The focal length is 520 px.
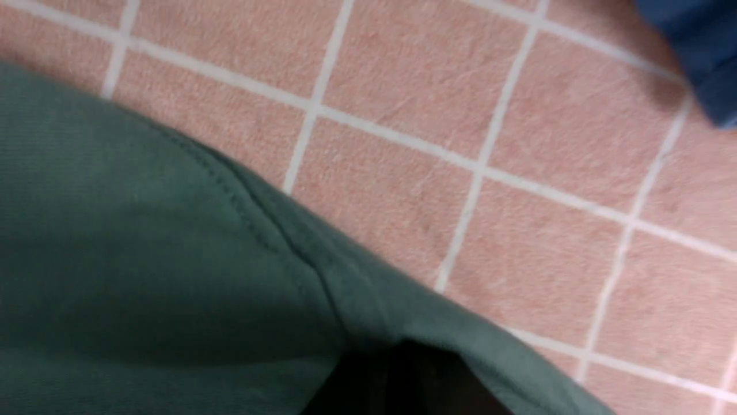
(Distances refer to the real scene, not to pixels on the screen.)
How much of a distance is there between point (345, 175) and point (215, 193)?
32mm

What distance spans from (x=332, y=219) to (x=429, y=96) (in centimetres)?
4.0

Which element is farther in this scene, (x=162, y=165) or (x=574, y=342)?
(x=574, y=342)

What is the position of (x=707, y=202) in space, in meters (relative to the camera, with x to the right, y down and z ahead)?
(0.091, -0.004, 0.146)

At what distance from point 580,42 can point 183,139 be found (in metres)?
0.103

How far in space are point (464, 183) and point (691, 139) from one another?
6.5 centimetres

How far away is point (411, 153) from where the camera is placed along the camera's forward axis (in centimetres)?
13.3

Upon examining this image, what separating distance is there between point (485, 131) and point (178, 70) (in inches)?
3.03

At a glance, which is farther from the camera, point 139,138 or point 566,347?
point 566,347

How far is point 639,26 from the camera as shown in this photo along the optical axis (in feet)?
0.458

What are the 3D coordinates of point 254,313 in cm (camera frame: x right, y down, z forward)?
(-3.0, 2.3, 12.7)

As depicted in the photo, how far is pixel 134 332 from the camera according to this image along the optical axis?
0.126 m

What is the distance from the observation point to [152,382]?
0.420 feet

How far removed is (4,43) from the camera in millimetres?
118

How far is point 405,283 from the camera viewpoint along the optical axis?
132 millimetres

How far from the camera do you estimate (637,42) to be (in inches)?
5.50

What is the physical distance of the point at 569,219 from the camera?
141 millimetres

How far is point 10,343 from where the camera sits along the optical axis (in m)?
0.122

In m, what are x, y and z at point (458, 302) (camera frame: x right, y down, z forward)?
(0.021, 0.023, 0.138)

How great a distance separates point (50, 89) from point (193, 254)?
49 mm

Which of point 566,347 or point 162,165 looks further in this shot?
point 566,347
